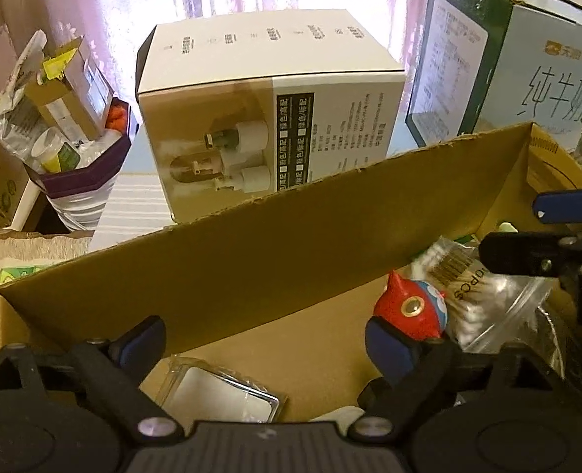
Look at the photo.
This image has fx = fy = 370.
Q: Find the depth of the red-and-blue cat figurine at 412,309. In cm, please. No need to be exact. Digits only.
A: 19
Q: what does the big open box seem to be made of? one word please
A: cardboard
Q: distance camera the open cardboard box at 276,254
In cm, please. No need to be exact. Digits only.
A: 19
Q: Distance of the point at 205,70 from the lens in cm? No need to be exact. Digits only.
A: 21
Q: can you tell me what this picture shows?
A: a robot gripper's black fingers are over an open cardboard box holding a small red figure and some plastic-wrapped items, with a closed white and brown box and other clutter behind it.
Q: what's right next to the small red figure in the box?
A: a clear plastic packet
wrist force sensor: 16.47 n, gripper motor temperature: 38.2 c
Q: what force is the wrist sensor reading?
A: 16.47 n
